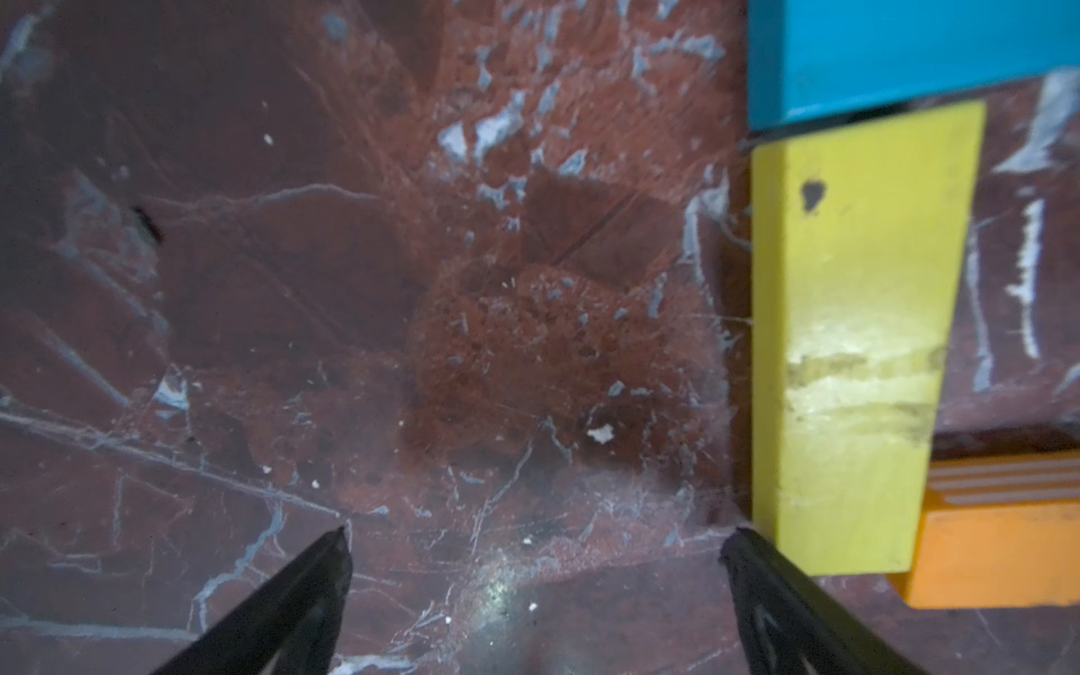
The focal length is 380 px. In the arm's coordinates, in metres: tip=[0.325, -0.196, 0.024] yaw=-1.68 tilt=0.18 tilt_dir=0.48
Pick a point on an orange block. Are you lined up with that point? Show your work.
Orange block: pixel (976, 500)
Where the gripper would land: (542, 508)
Error right in the image ≈ 0.093 m
Error up in the image ≈ 0.022 m
Image right, in the arm's axes = (cos(yaw), sin(yaw)) = (cos(-1.68), sin(-1.68)) = (-0.109, -0.994)
Image up, in the arm's axes = (-sin(yaw), cos(yaw)) = (0.994, -0.109)
Move = error right × image right + error up × image up = 0.093 × (-0.109, -0.994) + 0.022 × (0.994, -0.109) = (0.012, -0.095) m
Target = tip + move = (0.325, -0.196) + (0.012, -0.095) = (0.337, -0.291) m
Length of the move = √(0.012² + (-0.095)²) = 0.096 m
Lined up (within 0.02 m)? 0.096 ≥ 0.02, so no
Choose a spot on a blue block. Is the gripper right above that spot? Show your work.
Blue block: pixel (838, 54)
Where the gripper would land: (542, 508)
Error right in the image ≈ 0.046 m
Error up in the image ≈ 0.098 m
Image right, in the arm's axes = (cos(yaw), sin(yaw)) = (cos(-1.68), sin(-1.68)) = (-0.109, -0.994)
Image up, in the arm's axes = (-sin(yaw), cos(yaw)) = (0.994, -0.109)
Move = error right × image right + error up × image up = 0.046 × (-0.109, -0.994) + 0.098 × (0.994, -0.109) = (0.092, -0.056) m
Target = tip + move = (0.325, -0.196) + (0.092, -0.056) = (0.417, -0.252) m
Length of the move = √(0.092² + (-0.056)²) = 0.108 m
Lined up (within 0.02 m)? 0.108 ≥ 0.02, so no
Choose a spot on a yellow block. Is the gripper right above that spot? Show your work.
Yellow block: pixel (860, 190)
Where the gripper would land: (542, 508)
Error right in the image ≈ 0.054 m
Error up in the image ≈ 0.079 m
Image right, in the arm's axes = (cos(yaw), sin(yaw)) = (cos(-1.68), sin(-1.68)) = (-0.109, -0.994)
Image up, in the arm's axes = (-sin(yaw), cos(yaw)) = (0.994, -0.109)
Move = error right × image right + error up × image up = 0.054 × (-0.109, -0.994) + 0.079 × (0.994, -0.109) = (0.073, -0.062) m
Target = tip + move = (0.325, -0.196) + (0.073, -0.062) = (0.398, -0.258) m
Length of the move = √(0.073² + (-0.062)²) = 0.096 m
Lined up (within 0.02 m)? 0.096 ≥ 0.02, so no
